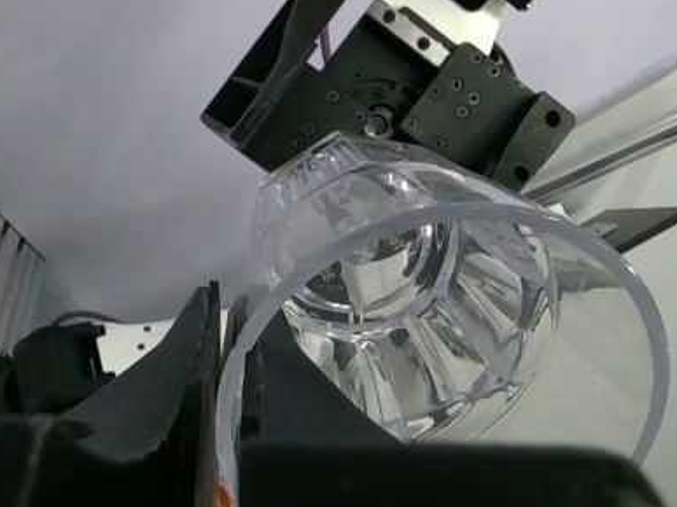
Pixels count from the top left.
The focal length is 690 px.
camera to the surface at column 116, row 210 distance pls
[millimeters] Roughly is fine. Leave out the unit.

830

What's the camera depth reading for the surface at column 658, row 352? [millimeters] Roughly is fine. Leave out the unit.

132

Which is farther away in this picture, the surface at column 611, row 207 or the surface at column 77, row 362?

surface at column 611, row 207

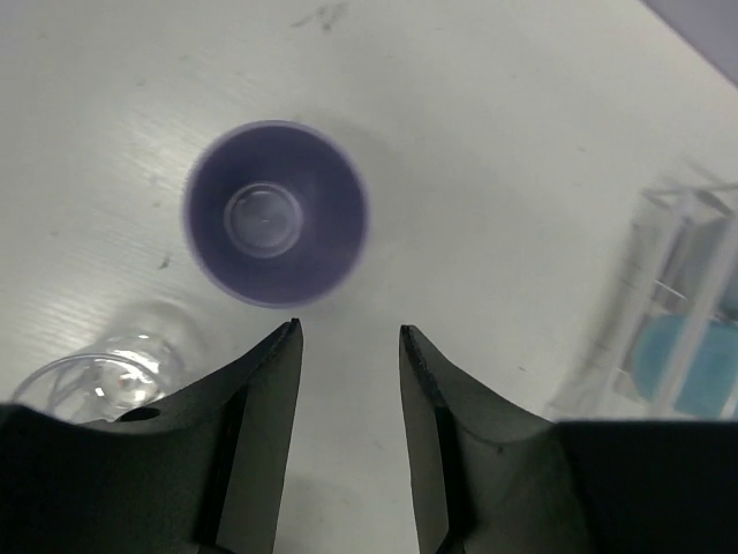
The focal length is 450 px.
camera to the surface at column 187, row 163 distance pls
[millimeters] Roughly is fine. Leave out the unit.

315

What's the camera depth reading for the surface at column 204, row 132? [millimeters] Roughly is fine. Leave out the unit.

316

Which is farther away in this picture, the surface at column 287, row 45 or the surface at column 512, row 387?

surface at column 512, row 387

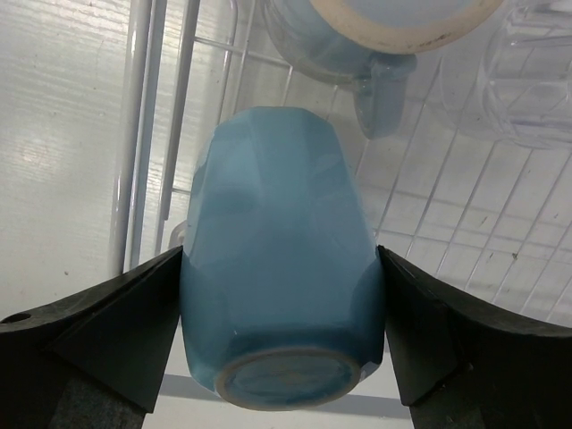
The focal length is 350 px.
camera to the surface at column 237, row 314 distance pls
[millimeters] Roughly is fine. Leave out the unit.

100

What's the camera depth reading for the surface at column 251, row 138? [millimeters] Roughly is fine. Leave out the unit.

143

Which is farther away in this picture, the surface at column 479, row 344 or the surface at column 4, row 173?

surface at column 4, row 173

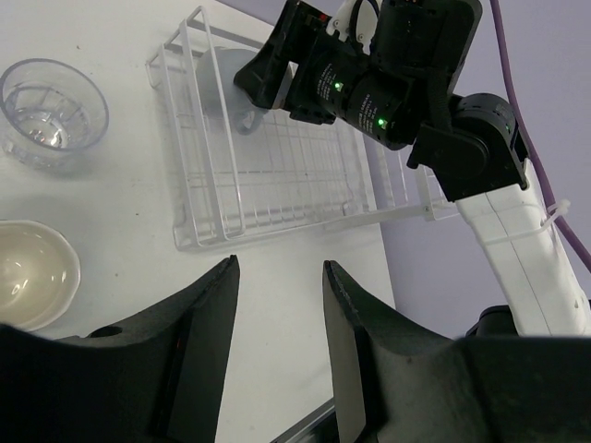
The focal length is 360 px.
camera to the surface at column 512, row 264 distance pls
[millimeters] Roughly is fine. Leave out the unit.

308

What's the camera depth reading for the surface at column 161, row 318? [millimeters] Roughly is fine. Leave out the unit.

83

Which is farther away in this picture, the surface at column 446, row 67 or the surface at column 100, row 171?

surface at column 100, row 171

